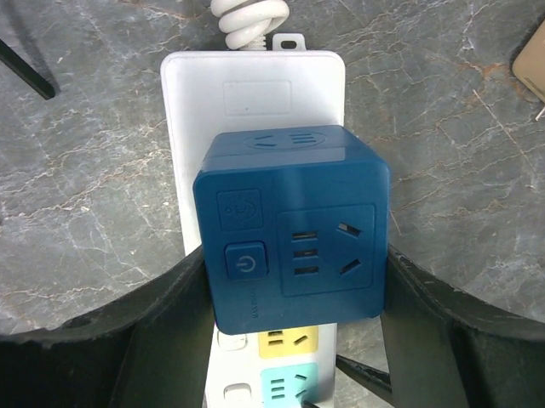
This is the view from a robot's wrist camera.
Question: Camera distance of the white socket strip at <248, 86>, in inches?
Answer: Roughly 6.0 in.

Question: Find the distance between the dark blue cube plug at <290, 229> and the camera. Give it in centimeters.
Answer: Roughly 11.3 cm.

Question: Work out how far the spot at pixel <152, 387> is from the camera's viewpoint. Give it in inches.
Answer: Roughly 3.1 in.

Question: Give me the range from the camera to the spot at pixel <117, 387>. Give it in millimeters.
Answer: Roughly 66 mm.

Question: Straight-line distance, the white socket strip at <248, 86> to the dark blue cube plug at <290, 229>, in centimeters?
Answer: Roughly 7.1 cm.

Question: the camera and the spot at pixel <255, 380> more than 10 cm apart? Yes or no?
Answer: Yes.

